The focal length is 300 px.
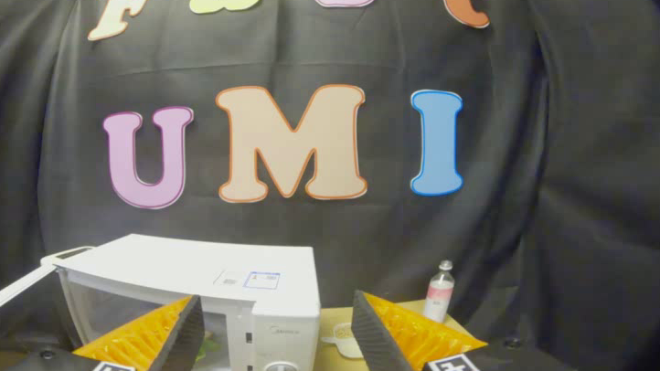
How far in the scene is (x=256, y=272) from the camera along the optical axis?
0.440m

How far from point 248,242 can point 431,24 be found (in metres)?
0.902

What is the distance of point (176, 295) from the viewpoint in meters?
0.329

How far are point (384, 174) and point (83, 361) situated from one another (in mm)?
738

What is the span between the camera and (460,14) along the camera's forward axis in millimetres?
737

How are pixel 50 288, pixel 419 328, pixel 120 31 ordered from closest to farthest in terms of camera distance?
1. pixel 419 328
2. pixel 50 288
3. pixel 120 31

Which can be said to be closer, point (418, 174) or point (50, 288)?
point (50, 288)

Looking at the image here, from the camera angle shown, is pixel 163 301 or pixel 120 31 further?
pixel 120 31

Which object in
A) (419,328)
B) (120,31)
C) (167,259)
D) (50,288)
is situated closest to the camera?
(419,328)

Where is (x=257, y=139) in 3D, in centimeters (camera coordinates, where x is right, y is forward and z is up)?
(-18.0, 71.2, 13.2)

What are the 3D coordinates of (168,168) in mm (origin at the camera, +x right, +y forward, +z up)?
(-423, 691, 49)

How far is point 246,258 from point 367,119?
0.481 meters

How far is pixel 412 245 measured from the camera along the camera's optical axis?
30.51 inches

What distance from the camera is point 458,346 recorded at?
0.092 meters

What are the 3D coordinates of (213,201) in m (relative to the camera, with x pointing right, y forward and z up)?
(-0.298, 0.714, -0.049)

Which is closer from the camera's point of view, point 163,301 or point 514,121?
point 163,301

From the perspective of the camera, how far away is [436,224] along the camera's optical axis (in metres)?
0.777

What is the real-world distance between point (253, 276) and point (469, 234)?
2.124 feet

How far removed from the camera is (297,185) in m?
0.730

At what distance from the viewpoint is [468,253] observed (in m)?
0.800

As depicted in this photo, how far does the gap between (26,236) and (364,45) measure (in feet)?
4.159

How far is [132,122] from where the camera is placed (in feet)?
2.152

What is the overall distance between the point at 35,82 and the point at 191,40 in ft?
2.077
